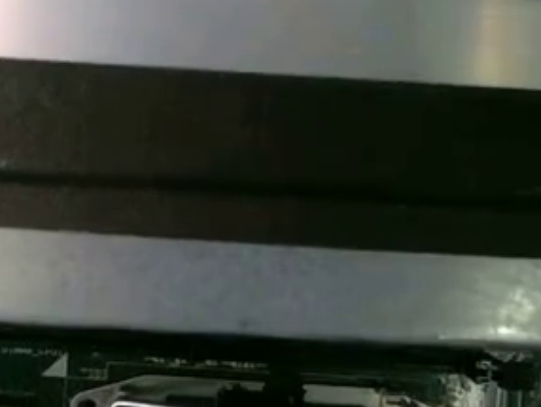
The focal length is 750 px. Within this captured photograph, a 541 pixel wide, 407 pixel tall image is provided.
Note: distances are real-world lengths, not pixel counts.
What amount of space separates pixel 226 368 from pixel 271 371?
1.2cm

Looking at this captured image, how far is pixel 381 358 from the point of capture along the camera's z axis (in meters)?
0.208

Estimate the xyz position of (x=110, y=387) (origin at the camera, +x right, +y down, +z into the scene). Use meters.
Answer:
(-0.043, 0.049, 0.203)

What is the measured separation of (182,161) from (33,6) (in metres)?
0.187

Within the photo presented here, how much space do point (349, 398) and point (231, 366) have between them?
3.2cm

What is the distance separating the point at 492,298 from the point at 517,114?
13mm

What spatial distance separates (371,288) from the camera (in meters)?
0.055

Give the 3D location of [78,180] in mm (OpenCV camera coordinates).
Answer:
(-13, -2, 52)

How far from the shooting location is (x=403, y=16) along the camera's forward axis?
0.752 ft

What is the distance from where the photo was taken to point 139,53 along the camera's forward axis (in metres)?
0.221

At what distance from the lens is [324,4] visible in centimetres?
22.6

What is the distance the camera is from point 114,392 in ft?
0.667

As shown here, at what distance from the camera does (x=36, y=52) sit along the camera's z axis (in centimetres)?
21.9

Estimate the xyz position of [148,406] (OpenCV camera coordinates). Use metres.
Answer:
(-0.032, 0.053, 0.201)

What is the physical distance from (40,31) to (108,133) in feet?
0.600

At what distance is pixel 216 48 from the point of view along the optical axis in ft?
0.734

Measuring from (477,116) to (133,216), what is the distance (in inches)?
1.00

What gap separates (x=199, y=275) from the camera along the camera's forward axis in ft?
0.176
